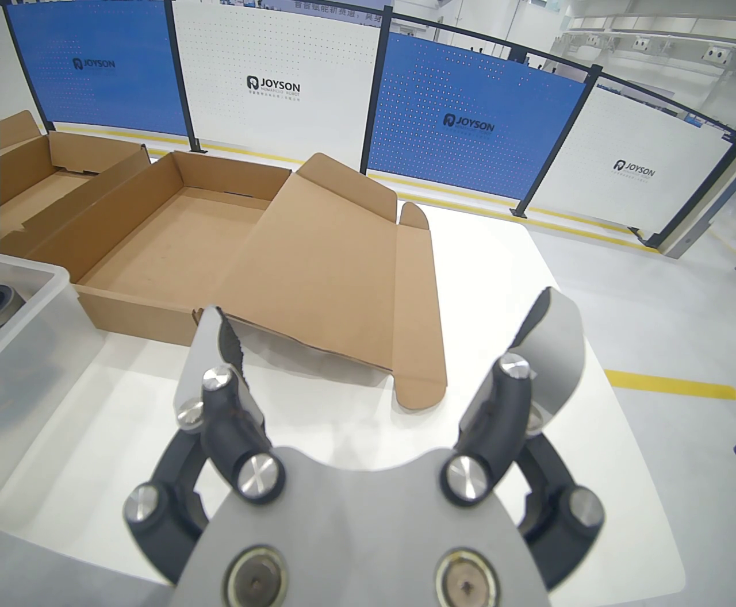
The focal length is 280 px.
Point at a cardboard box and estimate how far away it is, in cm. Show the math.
Position in the image: (307, 256)
Endpoints: (86, 209), (437, 299)
Size in pixels = √((437 − 86)² + (299 − 209)²) = 362 px
True size ≈ 48.0 cm
Distance = focal length × true size ÷ size in pixels = 280 × 48.0 ÷ 362 = 37.1 cm
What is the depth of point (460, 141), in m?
2.124
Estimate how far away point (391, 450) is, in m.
0.256
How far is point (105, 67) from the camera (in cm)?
191.0
